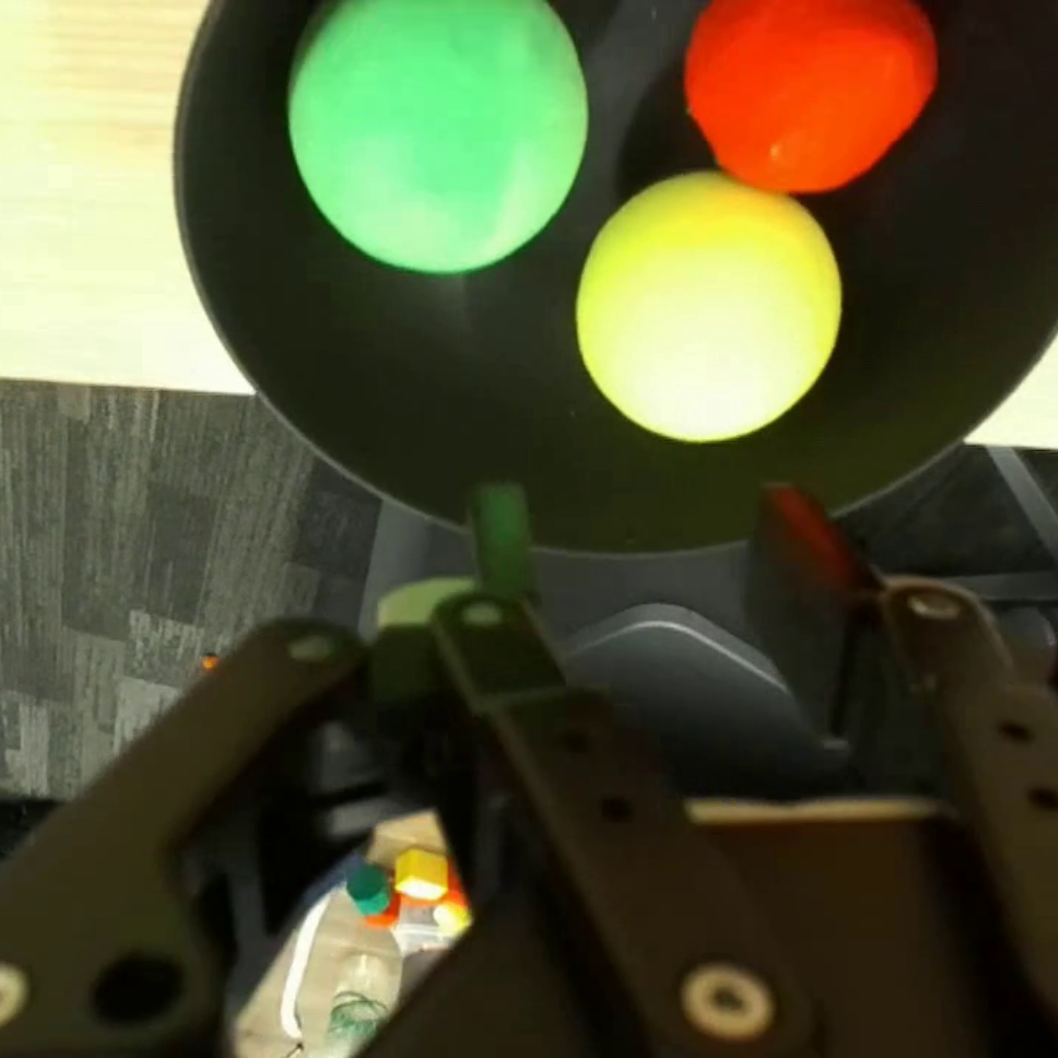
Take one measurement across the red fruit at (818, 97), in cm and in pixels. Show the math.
Physical size ~ 4.7 cm
Opposite edges: (685, 97), (929, 97)
Apparent size = 929 - 685 = 244 px
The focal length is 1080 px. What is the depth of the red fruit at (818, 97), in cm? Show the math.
Distance from the camera = focal length * physical size / apparent size = 1080 * 4.7 / 244 = 20.8 cm
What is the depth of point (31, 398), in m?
1.389
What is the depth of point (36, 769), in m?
2.080
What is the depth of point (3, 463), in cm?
148.6
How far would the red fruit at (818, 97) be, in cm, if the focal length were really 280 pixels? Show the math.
Distance from the camera = focal length * physical size / apparent size = 280 * 4.7 / 244 = 5.4 cm
